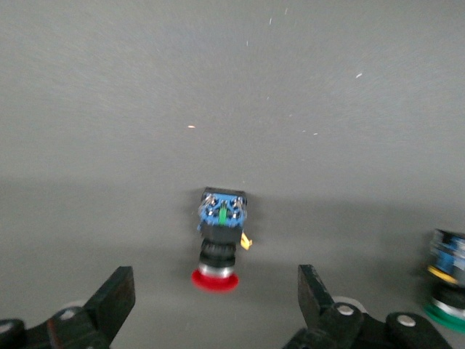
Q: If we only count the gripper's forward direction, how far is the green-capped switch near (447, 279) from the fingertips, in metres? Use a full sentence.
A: Depth-wise, along the approach, the green-capped switch near (447, 279) lies in front of the fingers by 0.064 m.
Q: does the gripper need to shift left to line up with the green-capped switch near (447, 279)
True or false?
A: false
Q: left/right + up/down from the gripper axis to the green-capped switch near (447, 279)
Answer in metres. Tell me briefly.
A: Move 0.185 m to the right and 0.027 m down.
